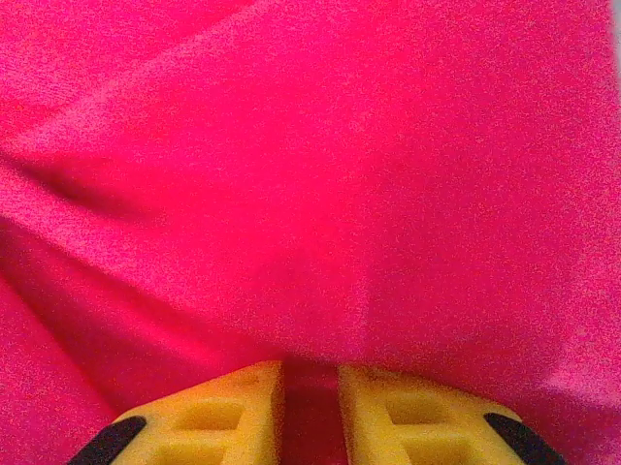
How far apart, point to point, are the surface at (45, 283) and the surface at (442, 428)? As the crow flies, the surface at (45, 283) to the surface at (442, 428) is 9 centimeters.
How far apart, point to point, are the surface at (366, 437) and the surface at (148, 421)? As the crow flies, the surface at (366, 437) to the surface at (148, 421) is 4 centimeters.
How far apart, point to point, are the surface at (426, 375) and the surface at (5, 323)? As the crow flies, the surface at (426, 375) to the surface at (5, 323) is 10 centimeters.
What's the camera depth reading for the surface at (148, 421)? The range from the camera to the surface at (148, 421) is 6 centimeters.
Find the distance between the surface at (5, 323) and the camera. The surface at (5, 323) sits 9 centimeters from the camera.
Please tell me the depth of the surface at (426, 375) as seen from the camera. The distance from the camera to the surface at (426, 375) is 8 centimeters.
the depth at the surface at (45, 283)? Seen from the camera, the surface at (45, 283) lies at a depth of 9 centimeters.
